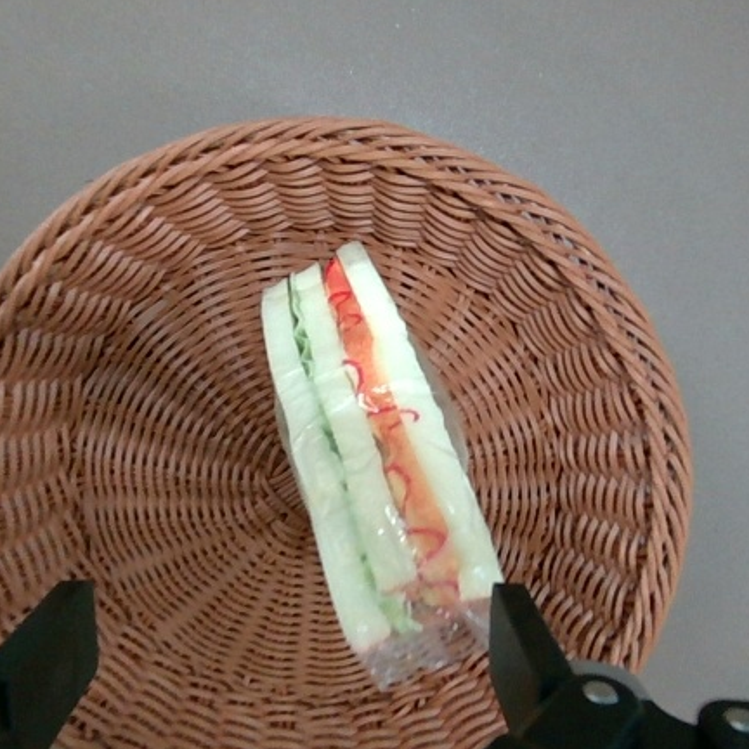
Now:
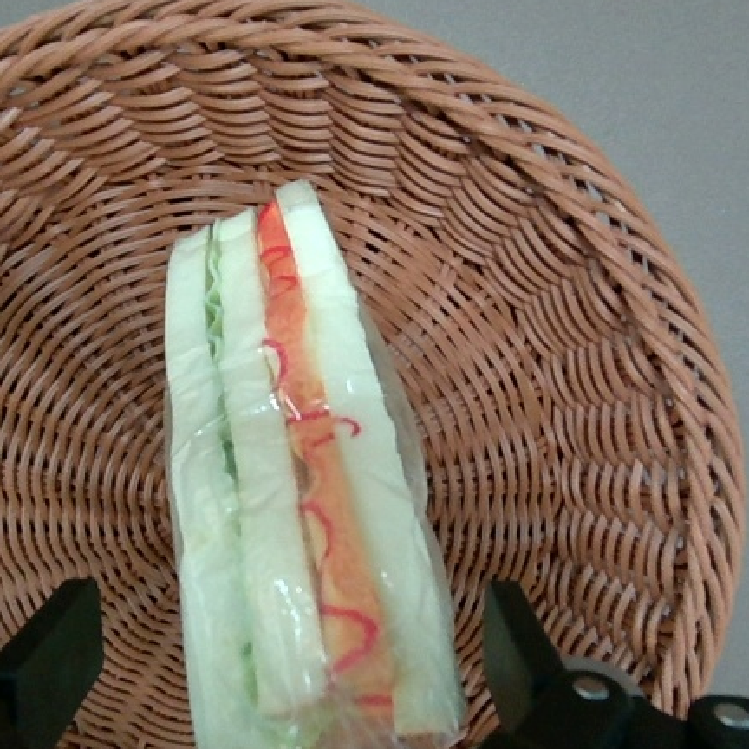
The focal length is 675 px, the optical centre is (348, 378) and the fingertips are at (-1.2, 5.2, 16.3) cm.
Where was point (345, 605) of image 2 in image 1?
[423, 526]
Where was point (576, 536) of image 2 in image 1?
[573, 493]
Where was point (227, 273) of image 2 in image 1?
[308, 313]
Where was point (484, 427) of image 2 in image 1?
[498, 414]
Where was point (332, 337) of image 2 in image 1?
[392, 355]
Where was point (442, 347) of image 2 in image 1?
[463, 356]
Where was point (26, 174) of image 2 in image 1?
[151, 249]
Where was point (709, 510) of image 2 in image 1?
[666, 463]
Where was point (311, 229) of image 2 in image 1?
[367, 279]
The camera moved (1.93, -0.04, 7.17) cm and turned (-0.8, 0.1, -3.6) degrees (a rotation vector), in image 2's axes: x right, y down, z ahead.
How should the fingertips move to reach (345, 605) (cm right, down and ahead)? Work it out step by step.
In image 1: (423, 526)
Lens distortion: small
Without the rotation = (423, 526) rotated by (0.8, -0.1, 3.6) degrees = (412, 520)
Parallax in y = 520 - 605 = -85 px
Pixels from centre = 520 - 378 = 142 px
Depth = (focal length * move down - pixels from centre * move ahead) / parallax = (675 * (-0.04) - 142 * 7.17) / (-85) = (-27 - 1018.14) / (-85) = -1045.14 / (-85) = 12.3 cm
Right of the camera = (x - centre x) * depth / focal length = (345 - 348) * 12.3 / 675 = -0.1 cm
Down from the camera = (y - centre y) * depth / focal length = (605 - 378) * 12.3 / 675 = 4.1 cm
From the fingertips = (right, down, depth) - fingertips = (-0.1, 4.1, 12.3) - (-1.2, 5.2, 16.3) = (1.1, -1.1, -4.0) cm
Between the fingers? maybe
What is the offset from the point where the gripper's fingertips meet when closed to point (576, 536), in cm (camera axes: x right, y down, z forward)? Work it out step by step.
In image 1: (573, 493)
Lens distortion: small
Without the rotation = (573, 493) rotated by (0.8, -0.1, 3.6) degrees = (564, 497)
Parallax in y = 497 - 536 = -39 px
Pixels from centre = 497 - 378 = 119 px
Depth = (focal length * move down - pixels from centre * move ahead) / parallax = (675 * (-0.04) - 119 * 7.17) / (-39) = (-27 - 853.23) / (-39) = -880.23 / (-39) = 22.6 cm
Right of the camera = (x - centre x) * depth / focal length = (576 - 348) * 22.6 / 675 = 7.6 cm
Down from the camera = (y - centre y) * depth / focal length = (536 - 378) * 22.6 / 675 = 5.3 cm
From the fingertips = (right, down, depth) - fingertips = (7.6, 5.3, 22.6) - (-1.2, 5.2, 16.3) = (8.8, 0.1, 6.3) cm
Between the fingers? no
